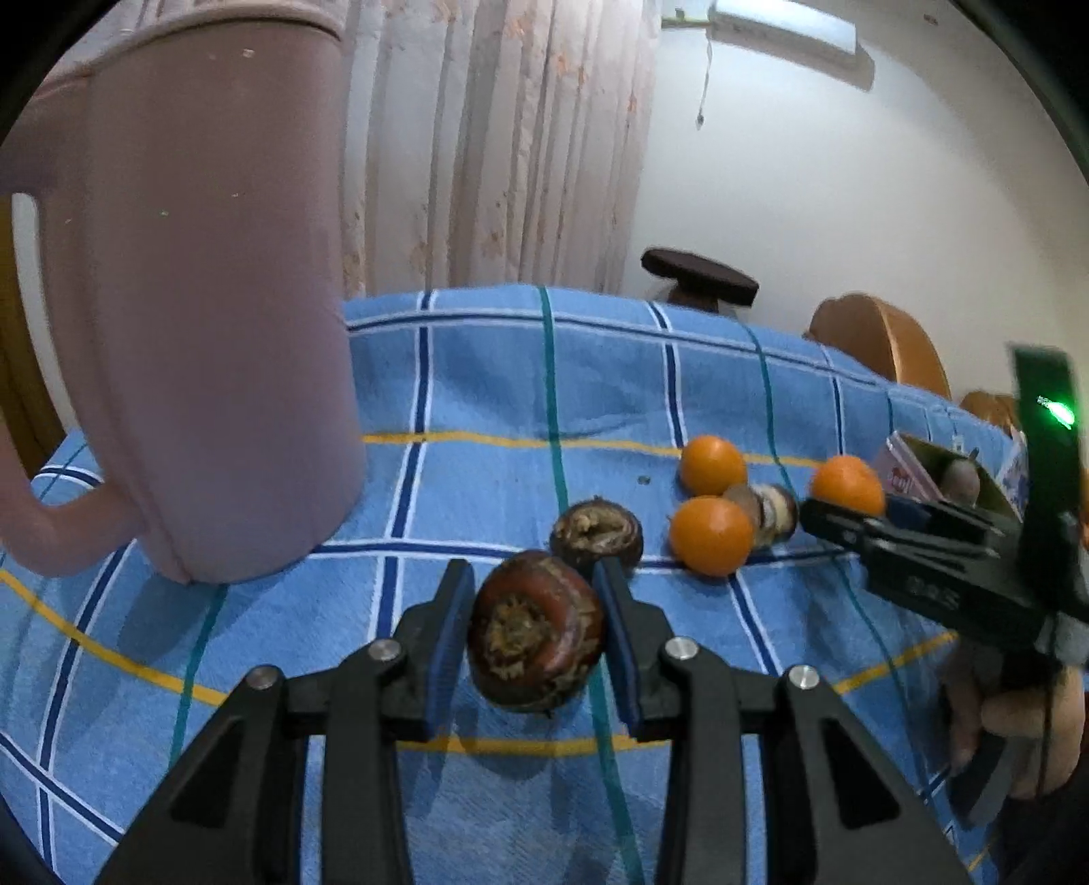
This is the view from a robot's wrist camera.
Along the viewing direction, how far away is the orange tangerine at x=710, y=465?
About 20.3 cm
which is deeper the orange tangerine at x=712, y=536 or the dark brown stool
The dark brown stool
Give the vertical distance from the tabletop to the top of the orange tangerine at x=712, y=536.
About 2.8 cm
